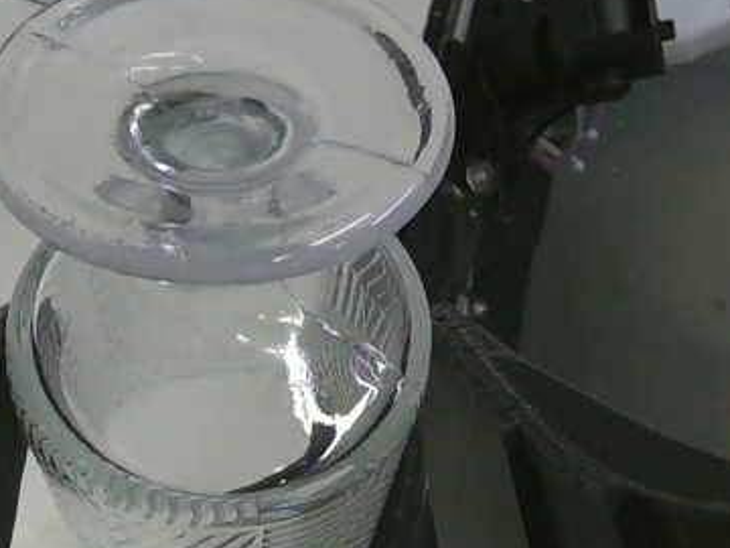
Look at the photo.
[INFO] lens-to-point x=92, y=530 distance: 115 mm
[INFO] range to point x=138, y=220: 84 mm
[INFO] point x=566, y=498 z-depth: 75 mm
[INFO] range to point x=175, y=222: 84 mm
[INFO] range to point x=572, y=53: 522 mm
[INFO] point x=169, y=398 z distance from camera: 108 mm
[INFO] point x=169, y=398 to point x=414, y=506 straight line: 445 mm
[INFO] point x=414, y=506 z distance from camera: 529 mm
